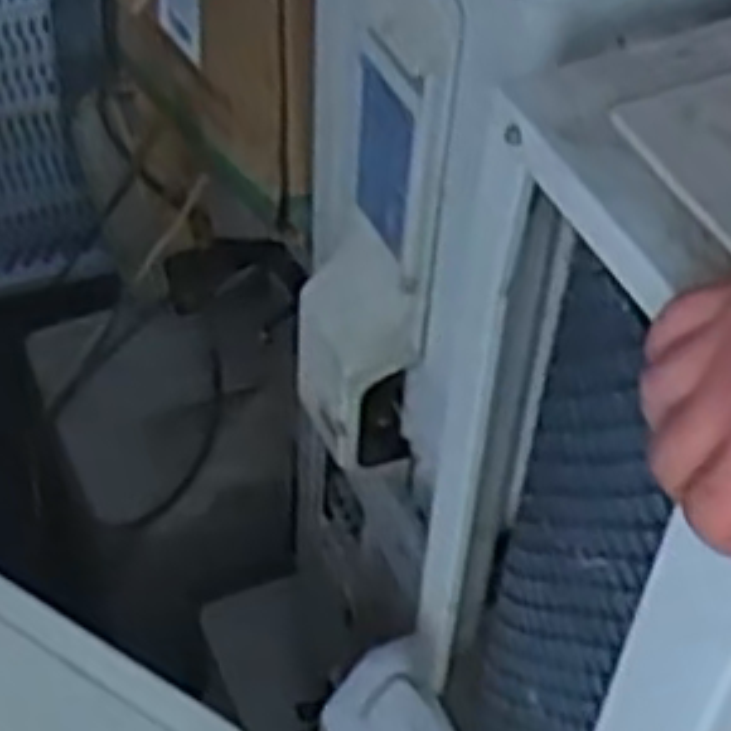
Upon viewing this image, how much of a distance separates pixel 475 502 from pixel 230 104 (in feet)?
1.660

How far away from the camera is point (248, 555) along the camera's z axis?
1.673 metres

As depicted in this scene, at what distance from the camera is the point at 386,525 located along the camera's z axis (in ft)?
3.658

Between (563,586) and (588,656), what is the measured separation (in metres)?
0.037

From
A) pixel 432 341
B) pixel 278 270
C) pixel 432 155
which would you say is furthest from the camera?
pixel 278 270

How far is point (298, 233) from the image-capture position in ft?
4.087

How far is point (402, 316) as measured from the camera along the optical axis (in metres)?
0.963

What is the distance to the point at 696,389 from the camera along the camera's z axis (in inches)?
21.29

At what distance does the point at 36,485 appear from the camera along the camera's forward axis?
170.2 cm

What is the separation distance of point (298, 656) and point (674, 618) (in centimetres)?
107.4

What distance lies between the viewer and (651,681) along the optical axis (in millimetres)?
702

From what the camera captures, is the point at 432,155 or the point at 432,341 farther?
the point at 432,341

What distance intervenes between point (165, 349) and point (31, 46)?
15.96 inches

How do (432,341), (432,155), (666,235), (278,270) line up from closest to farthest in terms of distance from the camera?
1. (666,235)
2. (432,155)
3. (432,341)
4. (278,270)

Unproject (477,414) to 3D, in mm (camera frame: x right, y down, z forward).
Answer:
(61, 27, 810)

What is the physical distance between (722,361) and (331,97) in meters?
0.489

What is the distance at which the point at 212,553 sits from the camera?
5.426 ft

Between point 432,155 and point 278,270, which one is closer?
point 432,155

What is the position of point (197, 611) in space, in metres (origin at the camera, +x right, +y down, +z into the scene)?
(-0.193, 0.282, 1.669)

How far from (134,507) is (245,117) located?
1.799 ft

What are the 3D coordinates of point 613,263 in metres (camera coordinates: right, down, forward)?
(0.101, -0.042, 0.613)

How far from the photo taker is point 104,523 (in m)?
1.593
